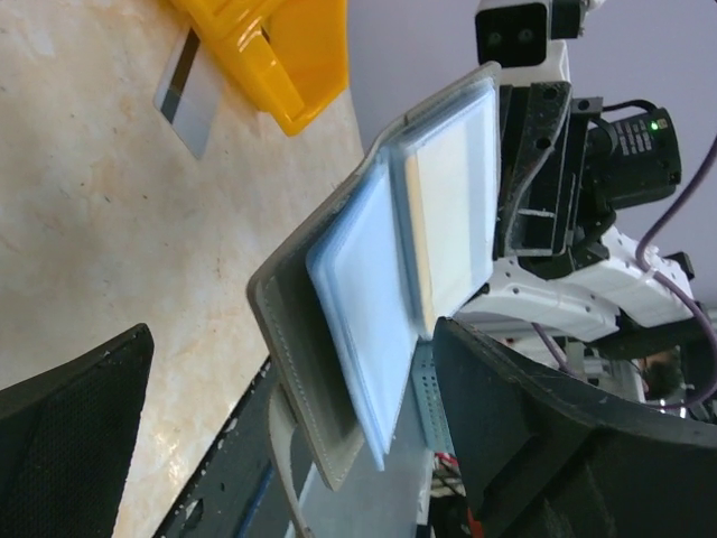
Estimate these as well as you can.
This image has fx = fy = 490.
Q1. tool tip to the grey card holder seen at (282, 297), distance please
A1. roughly 2.5 centimeters

